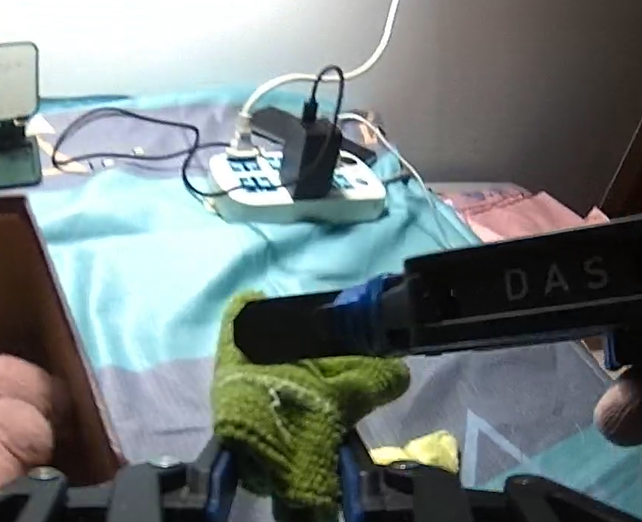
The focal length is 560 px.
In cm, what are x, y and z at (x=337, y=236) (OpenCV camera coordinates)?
(1.6, -2.3, 52.7)

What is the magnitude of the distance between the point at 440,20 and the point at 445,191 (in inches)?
11.18

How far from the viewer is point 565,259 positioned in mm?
97

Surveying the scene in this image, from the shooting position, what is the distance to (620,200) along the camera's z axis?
142.9cm

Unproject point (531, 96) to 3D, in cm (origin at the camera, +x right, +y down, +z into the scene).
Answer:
(42.6, -33.6, 104.4)

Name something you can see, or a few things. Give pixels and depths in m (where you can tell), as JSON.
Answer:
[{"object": "bed", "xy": [161, 284], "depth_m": 0.415}, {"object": "box", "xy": [71, 329], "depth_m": 0.225}, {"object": "yellow cloth", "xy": [420, 453]}, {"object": "knit", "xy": [296, 427], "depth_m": 0.128}]

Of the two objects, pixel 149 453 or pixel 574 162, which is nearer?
pixel 149 453

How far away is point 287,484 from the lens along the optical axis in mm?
120

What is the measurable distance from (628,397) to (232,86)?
2.288ft

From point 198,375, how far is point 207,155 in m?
0.319

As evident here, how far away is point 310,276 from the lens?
0.471 meters

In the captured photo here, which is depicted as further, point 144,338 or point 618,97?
point 618,97

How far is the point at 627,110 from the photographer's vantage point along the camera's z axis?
49.34 inches

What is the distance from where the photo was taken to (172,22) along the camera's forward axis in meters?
0.643

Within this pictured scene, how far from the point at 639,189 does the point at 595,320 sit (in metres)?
1.594

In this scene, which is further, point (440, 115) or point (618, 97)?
point (618, 97)

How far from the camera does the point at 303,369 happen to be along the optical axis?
15.0cm

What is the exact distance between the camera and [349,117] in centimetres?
76.3
